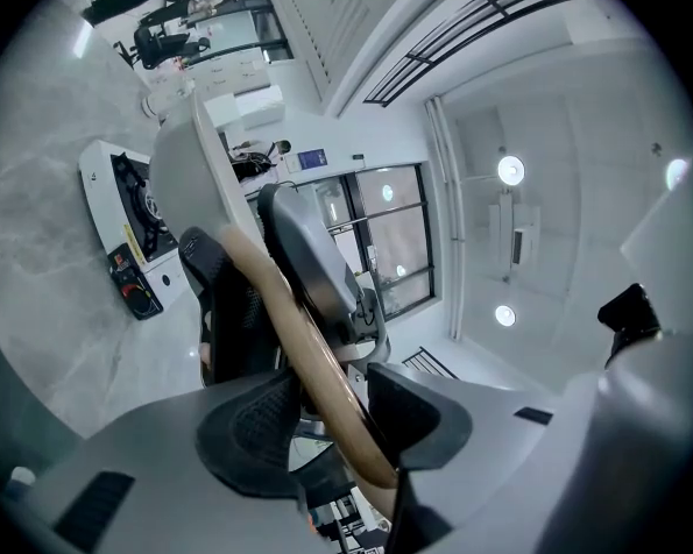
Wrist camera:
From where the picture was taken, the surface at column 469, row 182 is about 319.3 cm away.
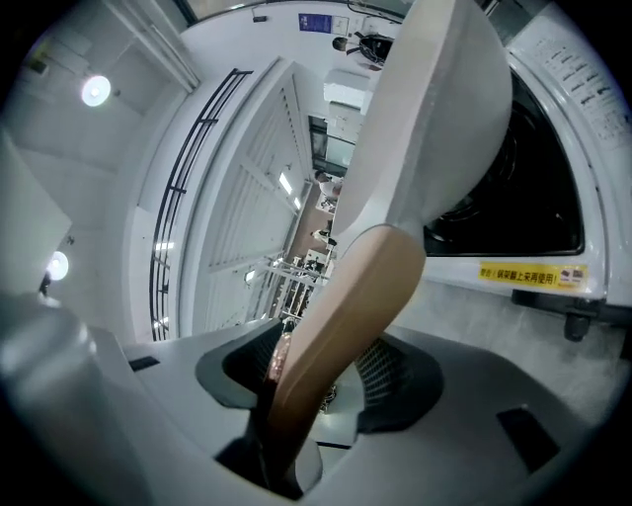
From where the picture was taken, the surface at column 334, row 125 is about 240.4 cm away.
